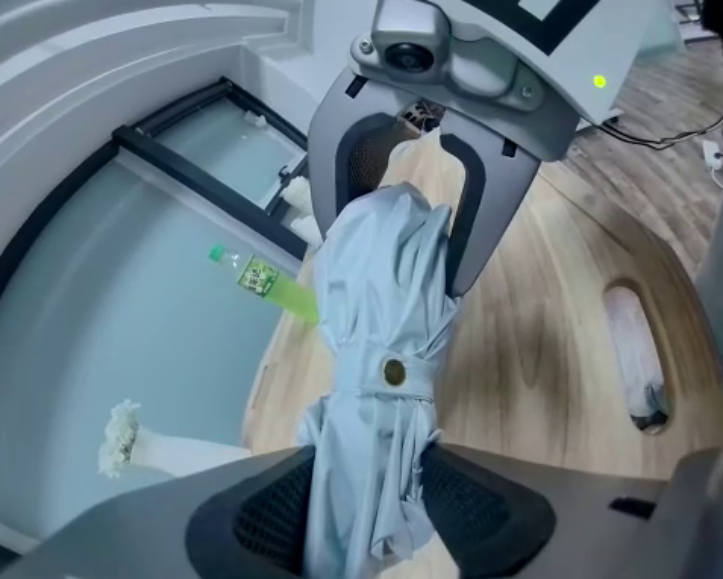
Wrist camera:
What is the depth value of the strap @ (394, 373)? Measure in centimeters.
9.7 cm
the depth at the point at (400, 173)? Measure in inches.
22.6 in
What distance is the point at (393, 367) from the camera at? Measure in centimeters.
10.0 cm
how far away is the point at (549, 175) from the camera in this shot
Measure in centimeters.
23.2 cm
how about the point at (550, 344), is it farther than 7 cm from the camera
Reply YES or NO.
YES
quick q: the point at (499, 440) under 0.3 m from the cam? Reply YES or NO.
YES
